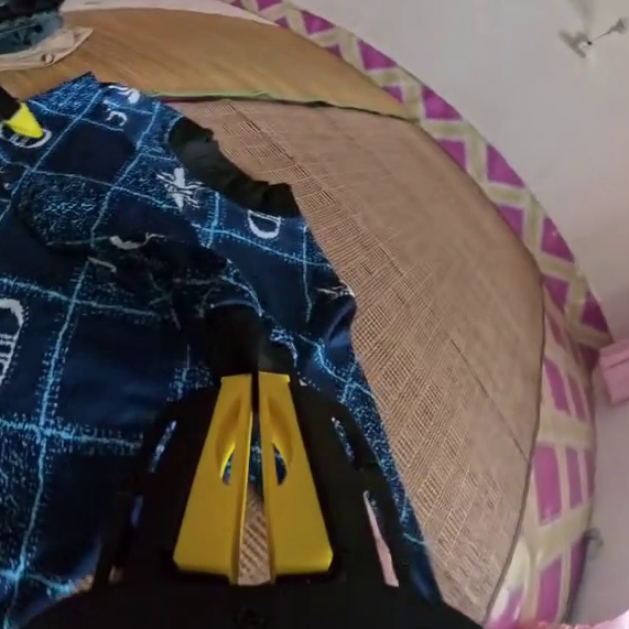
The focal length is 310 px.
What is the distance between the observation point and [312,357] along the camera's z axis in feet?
1.020

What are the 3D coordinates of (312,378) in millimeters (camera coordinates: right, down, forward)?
(-1, 62, 304)

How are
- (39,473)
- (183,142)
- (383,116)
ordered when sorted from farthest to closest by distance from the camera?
(383,116)
(183,142)
(39,473)

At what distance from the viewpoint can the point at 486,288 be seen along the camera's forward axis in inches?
29.80

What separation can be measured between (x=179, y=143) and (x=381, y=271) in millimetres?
361

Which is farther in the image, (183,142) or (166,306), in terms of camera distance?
(183,142)

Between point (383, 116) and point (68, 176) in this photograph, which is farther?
point (383, 116)

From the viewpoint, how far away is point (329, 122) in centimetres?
76.0

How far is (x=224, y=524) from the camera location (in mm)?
57

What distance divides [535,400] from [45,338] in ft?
3.018

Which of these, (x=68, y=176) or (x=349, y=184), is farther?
(x=349, y=184)

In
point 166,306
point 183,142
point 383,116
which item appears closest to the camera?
point 166,306

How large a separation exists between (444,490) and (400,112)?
1.466 m

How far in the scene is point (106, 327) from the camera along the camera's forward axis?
0.751 feet

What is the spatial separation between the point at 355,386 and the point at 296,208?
252mm

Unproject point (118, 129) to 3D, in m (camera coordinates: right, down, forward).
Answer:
(-0.258, -0.278, 0.351)

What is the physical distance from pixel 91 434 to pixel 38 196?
0.269 meters

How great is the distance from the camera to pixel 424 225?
71.3 cm

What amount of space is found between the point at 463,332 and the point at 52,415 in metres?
0.625

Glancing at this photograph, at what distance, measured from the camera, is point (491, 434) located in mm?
472

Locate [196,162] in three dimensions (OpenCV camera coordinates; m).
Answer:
(-0.153, -0.218, 0.394)

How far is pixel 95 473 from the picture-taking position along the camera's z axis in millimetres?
166

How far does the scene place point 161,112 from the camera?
16.18 inches
